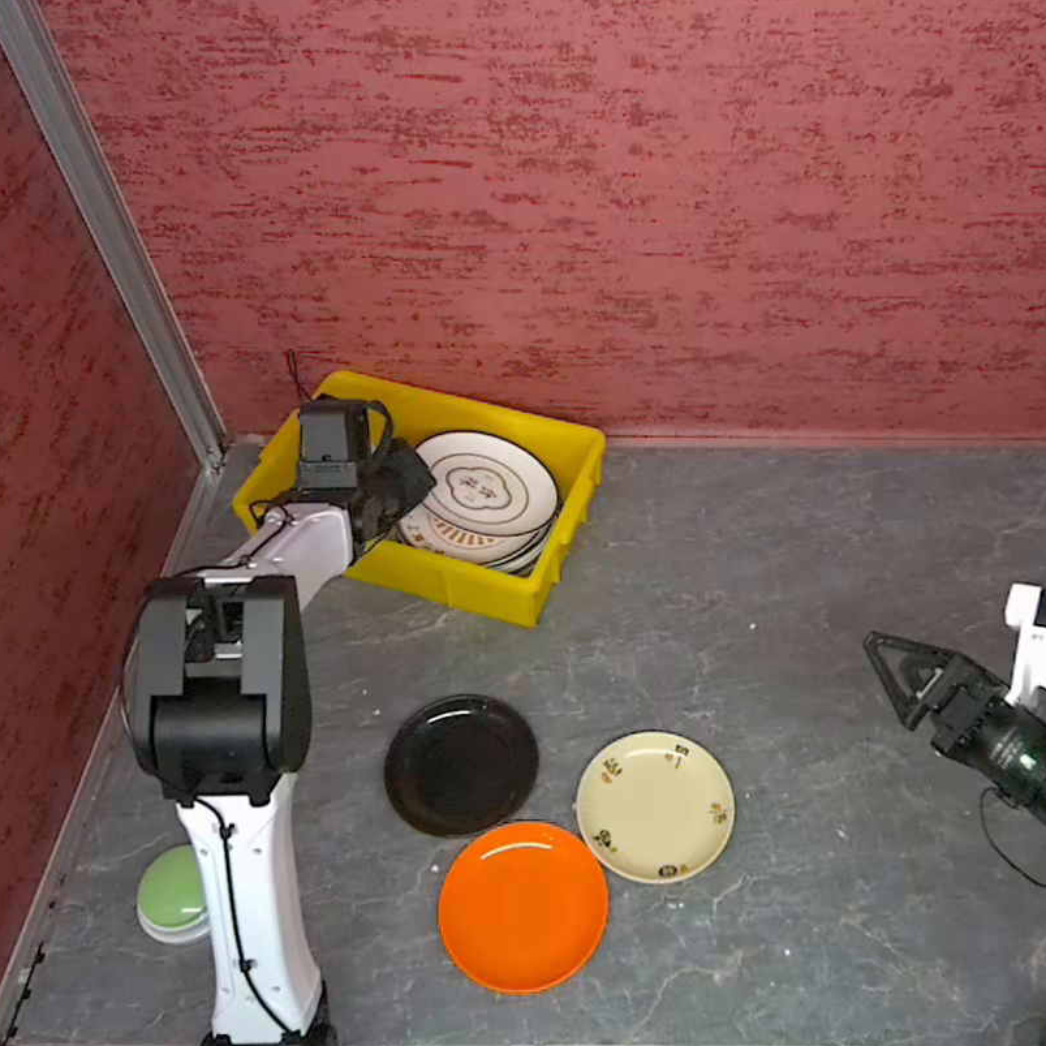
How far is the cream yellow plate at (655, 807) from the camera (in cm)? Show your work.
Physical span ~ 15.1 cm
Edges: (655, 728), (655, 886)
Apparent span = 886 - 728 = 158 px
Focal length ~ 940 px
Depth = focal length * physical span / apparent span = 940 * 15.1 / 158 = 89.8 cm
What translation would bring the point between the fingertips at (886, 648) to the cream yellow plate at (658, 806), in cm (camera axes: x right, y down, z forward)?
-17.6, 17.4, 16.1
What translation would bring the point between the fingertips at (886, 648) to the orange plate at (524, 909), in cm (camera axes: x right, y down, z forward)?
-29.9, 24.5, 9.0
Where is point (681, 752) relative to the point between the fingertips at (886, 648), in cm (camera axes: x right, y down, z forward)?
-15.1, 12.9, 19.4
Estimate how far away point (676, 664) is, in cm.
103.3
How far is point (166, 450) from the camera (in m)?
1.19
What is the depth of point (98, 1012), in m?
0.80
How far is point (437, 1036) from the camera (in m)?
0.79
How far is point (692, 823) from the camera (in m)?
0.90
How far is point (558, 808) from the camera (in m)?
0.93
